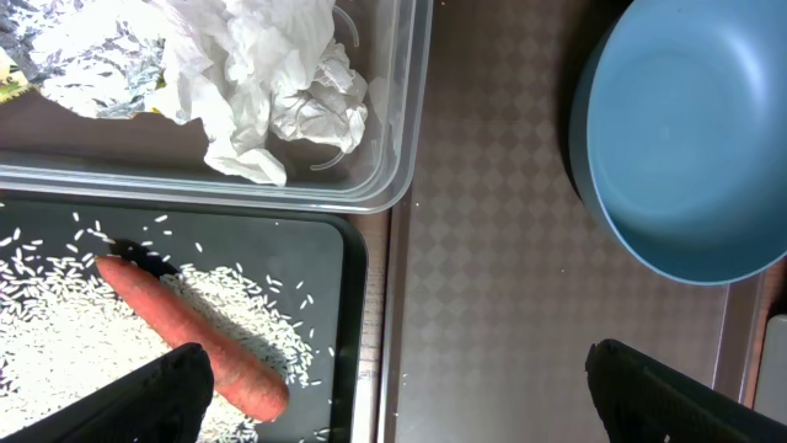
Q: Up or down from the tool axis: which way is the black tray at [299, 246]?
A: Down
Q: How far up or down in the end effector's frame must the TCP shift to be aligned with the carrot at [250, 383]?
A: 11 centimeters down
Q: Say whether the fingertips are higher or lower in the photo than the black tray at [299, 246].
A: Lower
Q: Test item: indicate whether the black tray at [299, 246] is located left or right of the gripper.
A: Left
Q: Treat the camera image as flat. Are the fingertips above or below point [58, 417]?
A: Above
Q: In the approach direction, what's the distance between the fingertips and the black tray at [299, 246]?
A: 15 centimeters
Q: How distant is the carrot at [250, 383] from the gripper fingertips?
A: 16 centimeters
